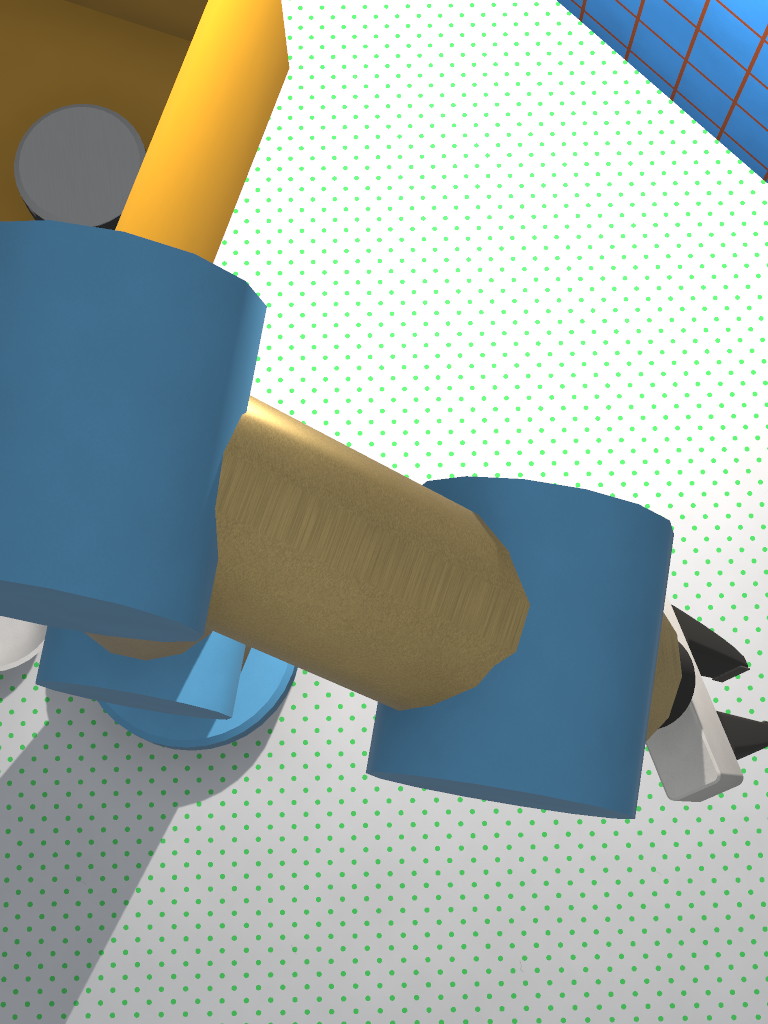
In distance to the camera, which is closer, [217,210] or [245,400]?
[245,400]

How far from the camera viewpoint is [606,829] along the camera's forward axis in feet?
3.385

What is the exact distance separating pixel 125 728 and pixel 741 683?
37.8 cm

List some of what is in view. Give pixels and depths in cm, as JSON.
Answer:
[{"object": "can", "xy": [78, 165], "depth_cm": 108.1}]

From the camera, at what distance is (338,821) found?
1033 mm

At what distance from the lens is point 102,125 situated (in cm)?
108.7

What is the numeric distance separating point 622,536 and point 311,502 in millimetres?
127

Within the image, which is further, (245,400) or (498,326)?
(498,326)

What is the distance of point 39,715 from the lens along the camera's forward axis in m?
1.047

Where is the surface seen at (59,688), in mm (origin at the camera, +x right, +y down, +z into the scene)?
(-166, 90, 867)

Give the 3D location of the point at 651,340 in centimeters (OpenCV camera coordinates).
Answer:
(17.3, -11.1, 109.6)

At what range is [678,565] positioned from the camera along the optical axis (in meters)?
1.066

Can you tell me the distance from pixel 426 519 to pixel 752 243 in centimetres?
60.0

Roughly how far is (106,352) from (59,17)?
0.711 metres

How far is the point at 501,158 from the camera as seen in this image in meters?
1.123

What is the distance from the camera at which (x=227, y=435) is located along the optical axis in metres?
0.536

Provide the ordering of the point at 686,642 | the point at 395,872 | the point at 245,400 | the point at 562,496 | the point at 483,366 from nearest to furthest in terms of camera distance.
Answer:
the point at 245,400
the point at 562,496
the point at 686,642
the point at 395,872
the point at 483,366

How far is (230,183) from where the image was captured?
108.0 cm
